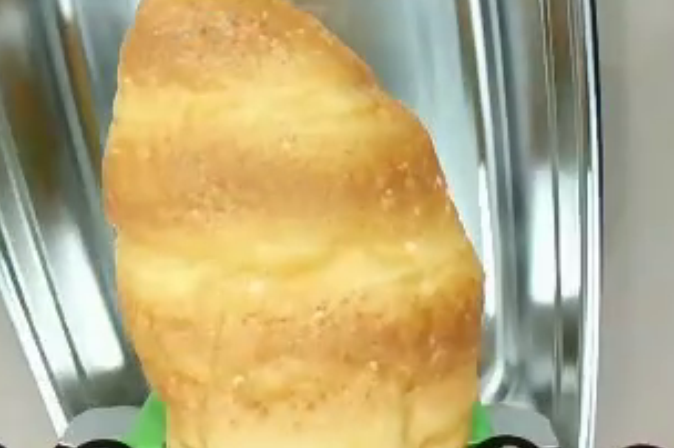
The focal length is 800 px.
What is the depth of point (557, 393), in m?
0.194
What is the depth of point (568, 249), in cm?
17.5
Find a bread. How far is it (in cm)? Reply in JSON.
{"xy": [293, 298], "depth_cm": 9.3}
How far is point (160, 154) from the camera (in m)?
0.097
